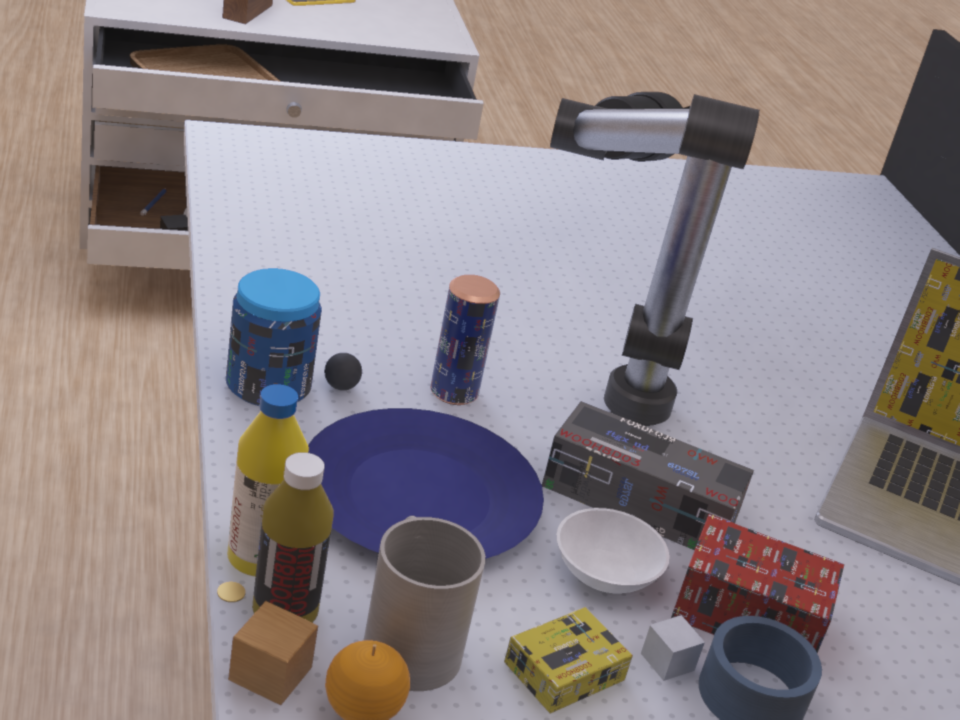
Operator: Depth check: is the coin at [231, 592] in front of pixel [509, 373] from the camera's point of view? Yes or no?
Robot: yes
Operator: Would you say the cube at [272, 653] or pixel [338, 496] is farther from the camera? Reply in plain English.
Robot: I think pixel [338, 496].
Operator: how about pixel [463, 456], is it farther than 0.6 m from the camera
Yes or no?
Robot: yes
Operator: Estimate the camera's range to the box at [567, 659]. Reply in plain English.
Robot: That's 1.13 m.
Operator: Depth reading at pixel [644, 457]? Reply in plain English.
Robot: Estimated at 1.33 m.
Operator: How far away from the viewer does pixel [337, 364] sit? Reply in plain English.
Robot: Estimated at 1.42 m.
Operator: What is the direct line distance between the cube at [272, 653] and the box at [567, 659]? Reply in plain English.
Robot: It comes to 0.24 m.
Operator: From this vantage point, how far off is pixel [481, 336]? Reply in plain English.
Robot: Its depth is about 1.41 m.
